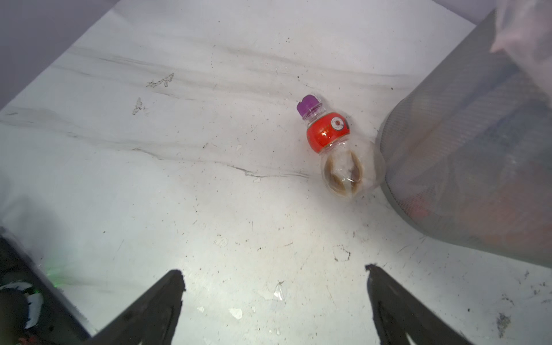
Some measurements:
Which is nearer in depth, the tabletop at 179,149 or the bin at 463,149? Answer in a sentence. Weighing the tabletop at 179,149 against the bin at 463,149 for camera distance, the nearer is the bin.
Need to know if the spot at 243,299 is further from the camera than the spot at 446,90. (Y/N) Y.
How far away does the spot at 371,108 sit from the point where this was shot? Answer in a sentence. The range from the camera to the spot at 371,108 is 309 millimeters.
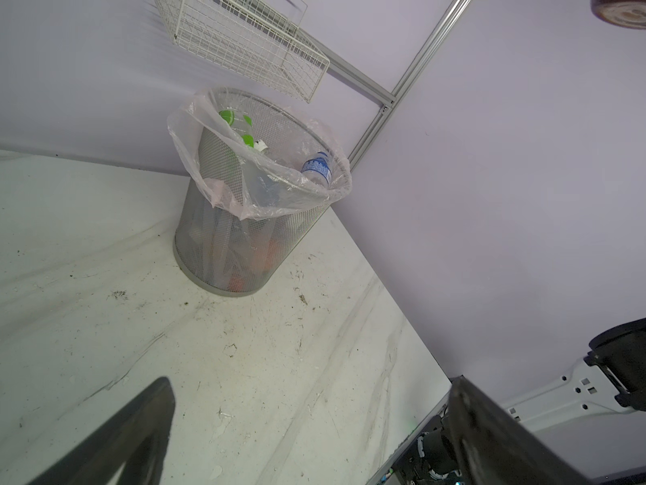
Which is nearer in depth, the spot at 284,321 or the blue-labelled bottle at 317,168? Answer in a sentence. Weighing the spot at 284,321 against the blue-labelled bottle at 317,168 for camera distance, the nearer is the blue-labelled bottle at 317,168.
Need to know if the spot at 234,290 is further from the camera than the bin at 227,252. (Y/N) Y.
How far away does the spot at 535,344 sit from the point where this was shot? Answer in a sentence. The range from the camera to the spot at 535,344 is 693 millimeters.
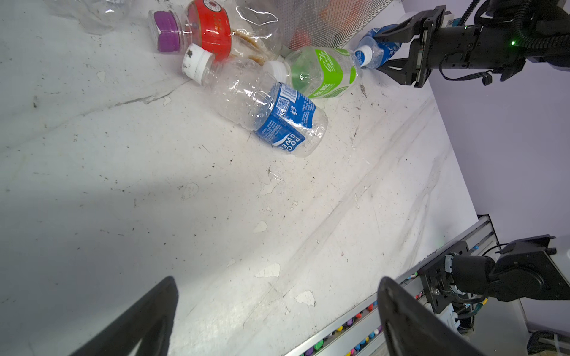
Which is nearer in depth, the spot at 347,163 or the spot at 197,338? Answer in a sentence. Weighing the spot at 347,163 against the spot at 197,338 for camera distance, the nearer is the spot at 197,338.
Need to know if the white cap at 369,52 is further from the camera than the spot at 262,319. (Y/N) Y.
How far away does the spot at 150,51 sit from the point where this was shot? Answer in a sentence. The range from the camera to the spot at 150,51 is 217 millimeters.
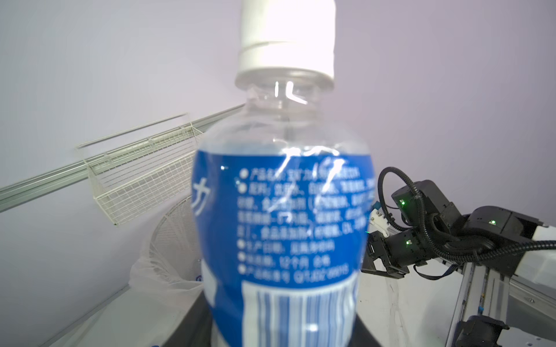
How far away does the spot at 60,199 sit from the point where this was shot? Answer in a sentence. The range from the camera to the spot at 60,199 is 466 millimeters.
